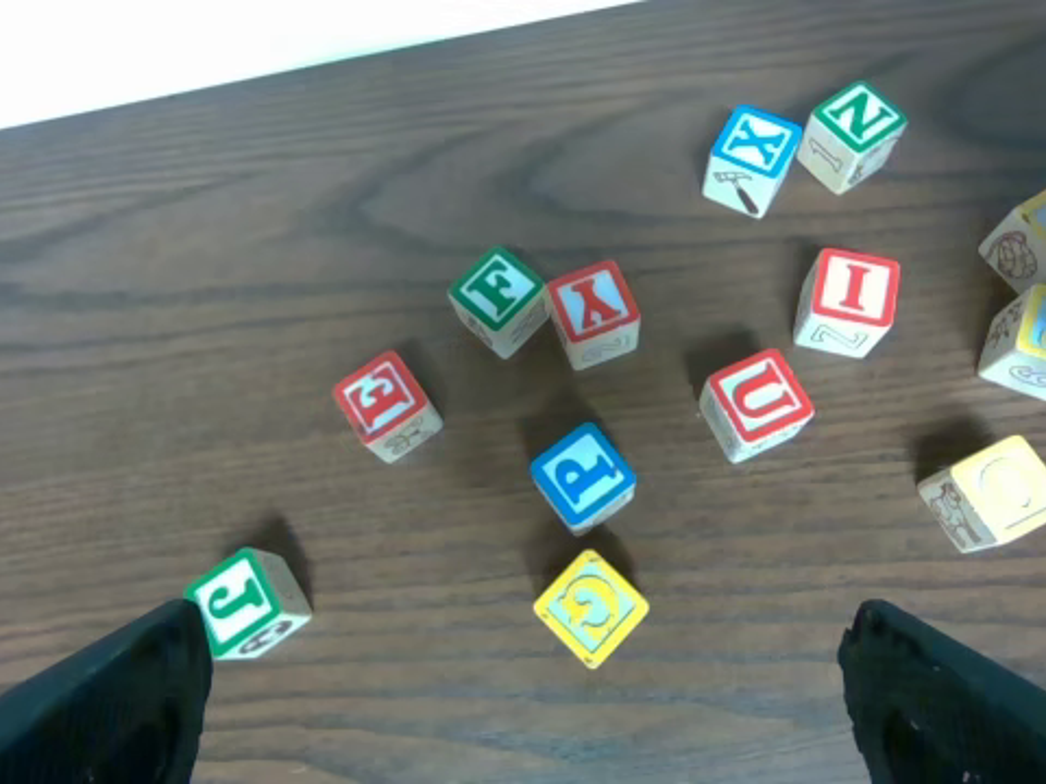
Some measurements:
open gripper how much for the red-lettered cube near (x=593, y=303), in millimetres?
Around 33 millimetres, I'd say.
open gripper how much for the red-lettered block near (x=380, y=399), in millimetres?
Around 30 millimetres, I'd say.
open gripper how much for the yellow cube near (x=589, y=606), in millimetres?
Around 29 millimetres, I'd say.
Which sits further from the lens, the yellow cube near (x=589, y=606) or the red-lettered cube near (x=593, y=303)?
The red-lettered cube is the farther one.
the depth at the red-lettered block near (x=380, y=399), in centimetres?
Roughly 28.1 centimetres.
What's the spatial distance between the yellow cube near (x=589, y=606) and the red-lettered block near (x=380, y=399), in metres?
It's about 0.112 metres.
